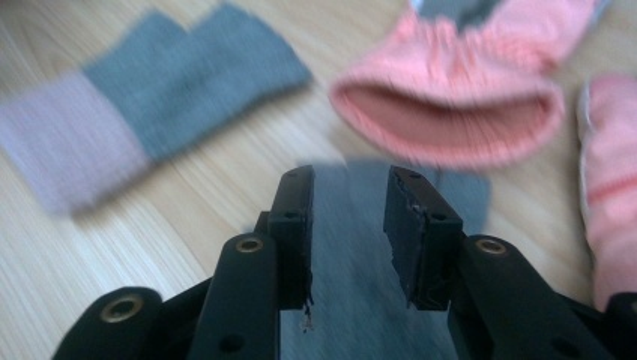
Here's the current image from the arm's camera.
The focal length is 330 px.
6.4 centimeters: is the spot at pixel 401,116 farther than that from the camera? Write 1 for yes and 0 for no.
1
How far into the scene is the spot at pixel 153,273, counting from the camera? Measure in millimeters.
About 154 millimeters
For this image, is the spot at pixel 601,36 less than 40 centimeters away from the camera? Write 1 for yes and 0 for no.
1
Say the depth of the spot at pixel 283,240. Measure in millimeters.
About 75 millimeters
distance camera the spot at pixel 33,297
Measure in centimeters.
About 15.0 centimeters
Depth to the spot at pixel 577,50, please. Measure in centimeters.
About 21.0 centimeters
